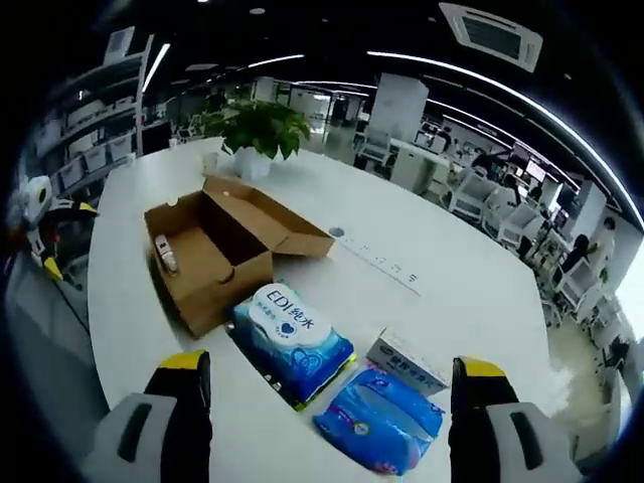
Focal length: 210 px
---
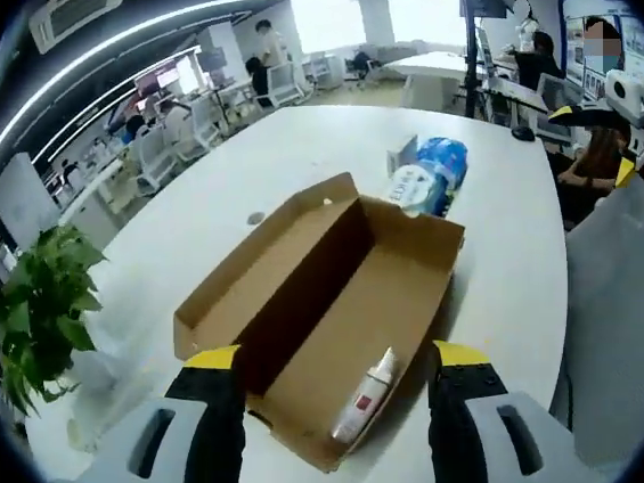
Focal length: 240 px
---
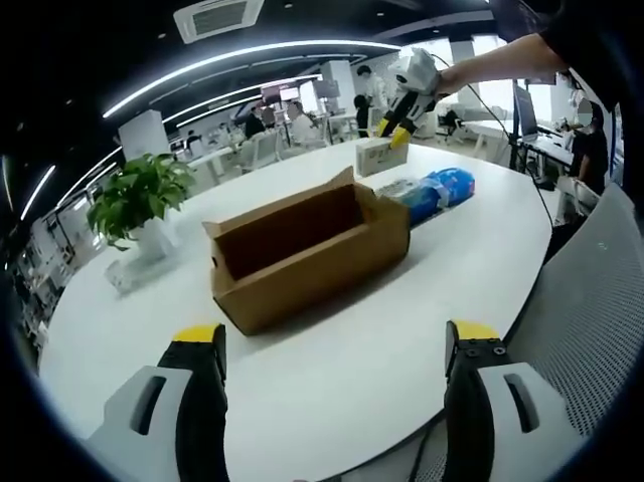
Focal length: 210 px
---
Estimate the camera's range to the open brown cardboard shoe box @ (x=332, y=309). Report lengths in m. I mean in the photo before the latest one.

Approx. 0.318 m.

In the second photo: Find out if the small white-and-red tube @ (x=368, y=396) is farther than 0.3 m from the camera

No.

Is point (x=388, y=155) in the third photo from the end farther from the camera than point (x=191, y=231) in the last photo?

Yes.

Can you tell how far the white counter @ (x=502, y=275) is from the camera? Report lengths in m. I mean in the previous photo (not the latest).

Approx. 0.282 m.

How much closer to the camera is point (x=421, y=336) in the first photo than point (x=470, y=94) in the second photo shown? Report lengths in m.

0.421 m.

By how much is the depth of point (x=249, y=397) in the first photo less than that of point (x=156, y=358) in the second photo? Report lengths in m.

0.105 m.

